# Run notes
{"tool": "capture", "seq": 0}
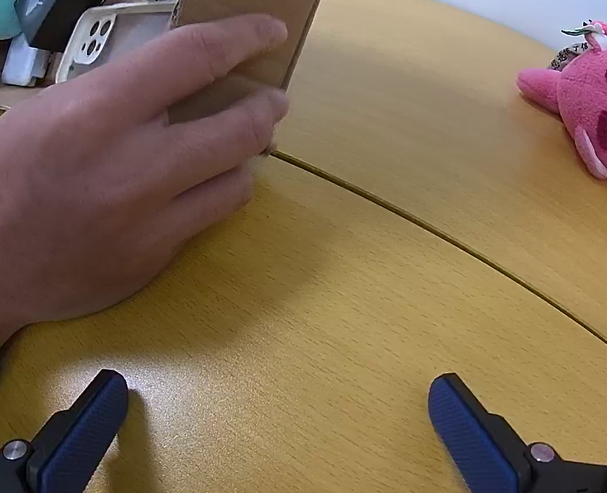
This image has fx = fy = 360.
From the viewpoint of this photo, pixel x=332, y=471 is 3.8 inches away.
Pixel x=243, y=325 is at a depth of 5.0 inches.
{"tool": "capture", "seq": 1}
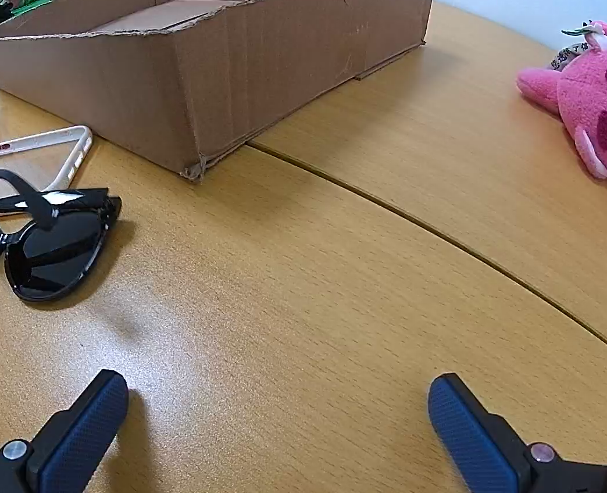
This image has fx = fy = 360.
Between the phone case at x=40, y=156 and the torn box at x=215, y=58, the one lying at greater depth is the phone case.
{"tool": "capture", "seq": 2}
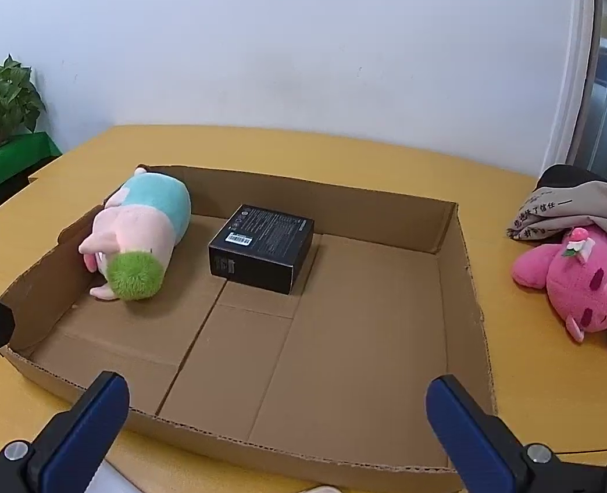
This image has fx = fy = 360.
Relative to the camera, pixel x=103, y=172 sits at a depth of 27.0 inches.
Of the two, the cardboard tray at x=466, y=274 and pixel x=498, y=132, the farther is pixel x=498, y=132.
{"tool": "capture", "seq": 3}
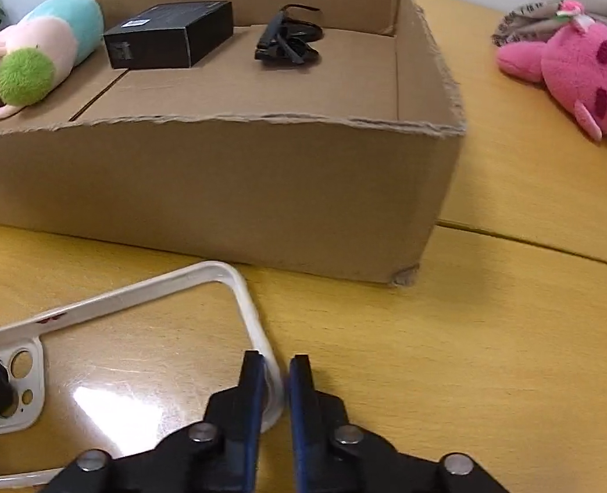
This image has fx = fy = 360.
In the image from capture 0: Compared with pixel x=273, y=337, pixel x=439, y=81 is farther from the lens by 6.5 inches.
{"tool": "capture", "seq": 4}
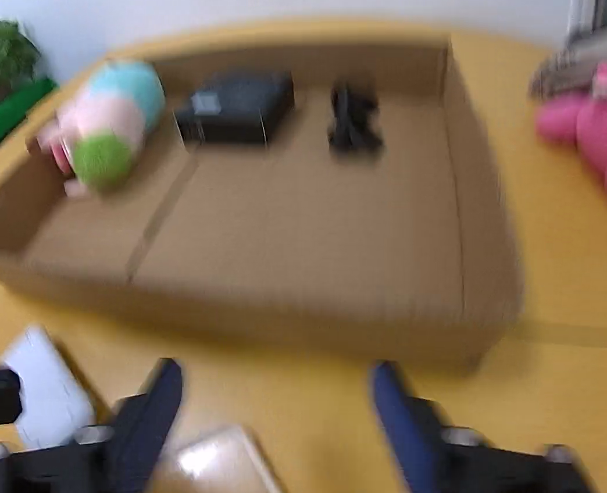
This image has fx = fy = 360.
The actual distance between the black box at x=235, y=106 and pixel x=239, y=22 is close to 26.4 inches.
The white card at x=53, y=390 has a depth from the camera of 7.1 inches.
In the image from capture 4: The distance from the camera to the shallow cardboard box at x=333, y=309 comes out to 5.8 inches.
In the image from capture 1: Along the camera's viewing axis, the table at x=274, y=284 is 5.5 inches out.
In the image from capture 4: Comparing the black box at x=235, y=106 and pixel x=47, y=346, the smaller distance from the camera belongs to pixel x=47, y=346.
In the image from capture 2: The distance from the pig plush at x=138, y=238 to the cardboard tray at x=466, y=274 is 13.5 inches.
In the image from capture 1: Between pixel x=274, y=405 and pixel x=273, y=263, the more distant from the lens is pixel x=273, y=263.
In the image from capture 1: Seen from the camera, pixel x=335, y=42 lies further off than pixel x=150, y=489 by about 4.9 inches.
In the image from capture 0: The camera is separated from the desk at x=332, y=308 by 5.3 inches.
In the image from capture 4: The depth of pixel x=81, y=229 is 12.2 inches.
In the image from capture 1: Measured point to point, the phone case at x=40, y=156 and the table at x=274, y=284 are 7.6 inches apart.
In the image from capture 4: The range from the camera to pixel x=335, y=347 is 7.7 inches.
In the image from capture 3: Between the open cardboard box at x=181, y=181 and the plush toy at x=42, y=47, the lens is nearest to the open cardboard box.
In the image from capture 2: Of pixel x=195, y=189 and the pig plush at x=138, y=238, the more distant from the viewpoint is pixel x=195, y=189.
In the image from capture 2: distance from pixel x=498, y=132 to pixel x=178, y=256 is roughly 34.2 inches
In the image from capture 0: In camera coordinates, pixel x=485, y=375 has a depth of 4.7 inches.
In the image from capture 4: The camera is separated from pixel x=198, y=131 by 13.8 inches.
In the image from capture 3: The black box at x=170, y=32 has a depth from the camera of 10.3 inches.
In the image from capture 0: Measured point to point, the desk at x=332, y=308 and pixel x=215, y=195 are 2.4 inches apart.
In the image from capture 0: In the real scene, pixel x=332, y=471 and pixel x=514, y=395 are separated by 3.0 inches, point to point.
